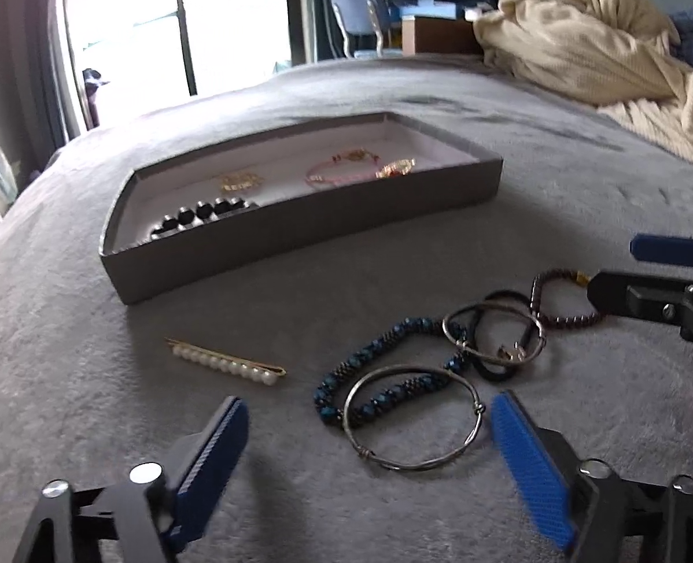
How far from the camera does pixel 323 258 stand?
20.8cm

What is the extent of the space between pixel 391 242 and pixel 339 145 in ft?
0.679

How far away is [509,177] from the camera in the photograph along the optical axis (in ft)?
0.984

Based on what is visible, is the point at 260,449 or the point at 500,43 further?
the point at 500,43

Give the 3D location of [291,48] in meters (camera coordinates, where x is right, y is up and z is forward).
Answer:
(-0.428, 1.705, 2.183)

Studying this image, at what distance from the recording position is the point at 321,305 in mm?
177

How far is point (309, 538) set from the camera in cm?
8.4

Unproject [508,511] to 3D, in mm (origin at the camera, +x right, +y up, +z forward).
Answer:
(48, -68, 81)

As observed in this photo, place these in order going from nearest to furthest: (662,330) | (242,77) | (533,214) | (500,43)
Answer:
(662,330), (533,214), (500,43), (242,77)

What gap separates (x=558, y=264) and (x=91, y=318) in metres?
0.296

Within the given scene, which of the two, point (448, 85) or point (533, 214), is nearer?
point (533, 214)

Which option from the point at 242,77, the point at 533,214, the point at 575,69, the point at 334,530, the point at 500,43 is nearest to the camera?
the point at 334,530

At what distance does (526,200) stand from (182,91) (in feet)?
9.256

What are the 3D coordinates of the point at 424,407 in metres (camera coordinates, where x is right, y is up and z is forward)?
(0.029, -0.047, 0.124)

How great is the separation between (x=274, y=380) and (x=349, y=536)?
7.1 cm

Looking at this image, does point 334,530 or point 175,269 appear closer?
point 334,530

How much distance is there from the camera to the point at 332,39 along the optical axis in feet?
6.413

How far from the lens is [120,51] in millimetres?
1902

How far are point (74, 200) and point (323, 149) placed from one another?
344 mm

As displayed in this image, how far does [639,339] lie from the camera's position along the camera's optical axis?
13.7 centimetres

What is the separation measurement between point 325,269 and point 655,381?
181 mm

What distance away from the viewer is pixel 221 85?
7.557ft

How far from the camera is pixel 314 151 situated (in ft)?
1.216
